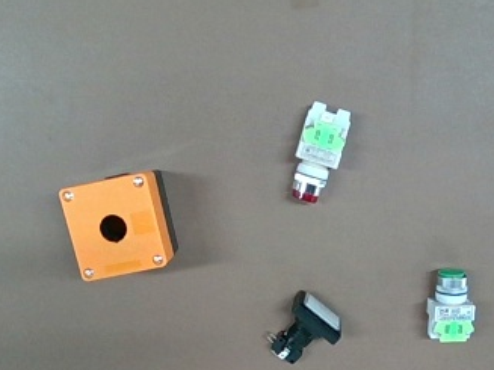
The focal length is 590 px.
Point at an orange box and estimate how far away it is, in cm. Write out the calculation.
Position in the image: (118, 215)
Edge pixels: (109, 179), (130, 272)
Apparent size = √((130 - 109)² + (272 - 179)²) = 95 px
Actual size ≈ 7.6 cm
Distance = focal length · actual size / apparent size = 590 · 7.6 / 95 = 47.2 cm
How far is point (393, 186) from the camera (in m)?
0.526
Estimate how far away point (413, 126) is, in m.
0.514
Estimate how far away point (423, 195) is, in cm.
52.8
